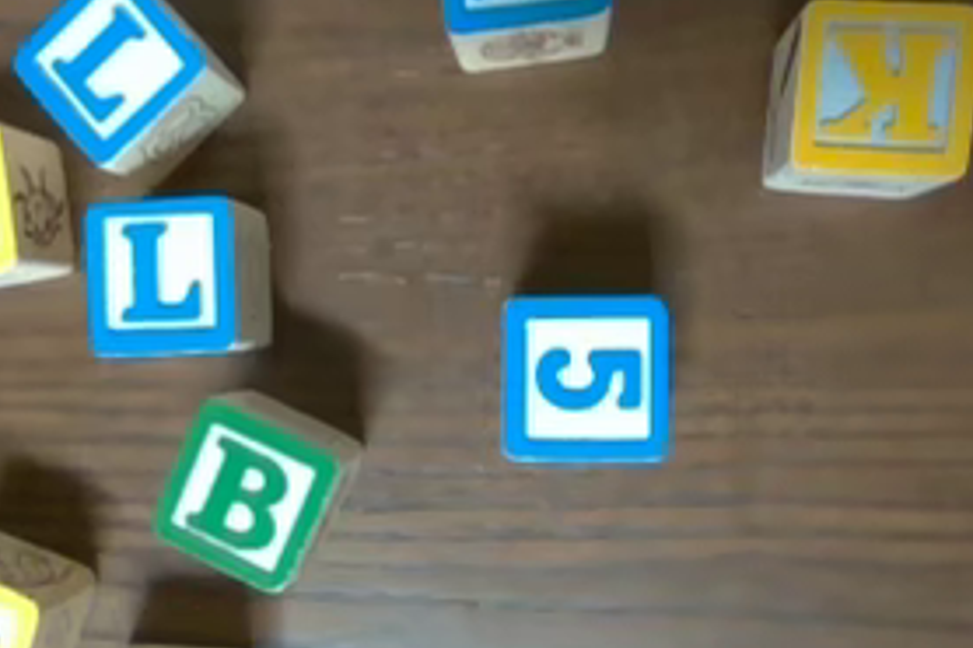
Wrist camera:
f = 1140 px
How wide does the blue-bordered cube seen at (x=124, y=71) measure? I need it in cm. No need to be exact.
4 centimeters
depth from camera for the blue-bordered cube seen at (x=124, y=71)
I need it in cm. No need to be exact.
22 centimeters
